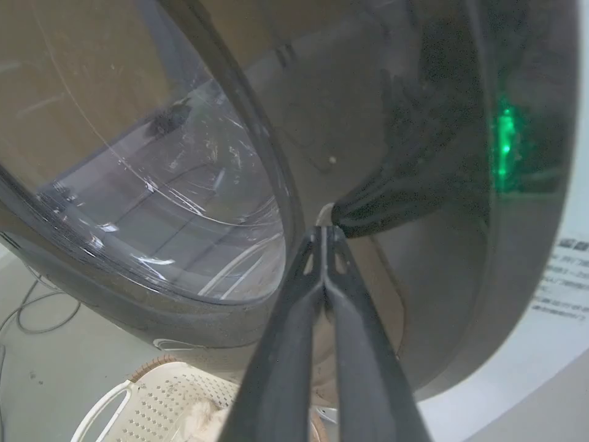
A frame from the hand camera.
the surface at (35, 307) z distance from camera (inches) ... 30.1
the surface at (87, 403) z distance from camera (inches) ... 22.8
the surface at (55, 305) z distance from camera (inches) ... 29.9
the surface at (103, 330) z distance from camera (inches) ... 27.1
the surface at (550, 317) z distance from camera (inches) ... 5.3
